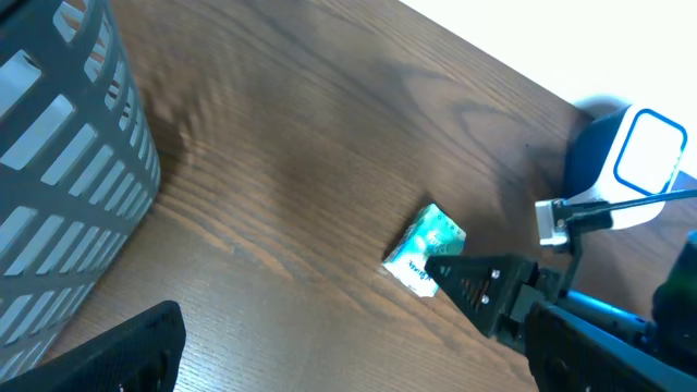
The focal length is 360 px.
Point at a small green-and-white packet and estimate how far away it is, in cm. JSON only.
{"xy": [425, 248], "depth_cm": 33.0}
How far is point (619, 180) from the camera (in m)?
0.37
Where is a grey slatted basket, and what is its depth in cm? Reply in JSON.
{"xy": [54, 163], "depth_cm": 17.3}
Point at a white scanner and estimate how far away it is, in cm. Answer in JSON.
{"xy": [645, 152], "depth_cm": 37.4}
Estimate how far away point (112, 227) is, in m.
0.26
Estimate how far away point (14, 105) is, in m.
0.13
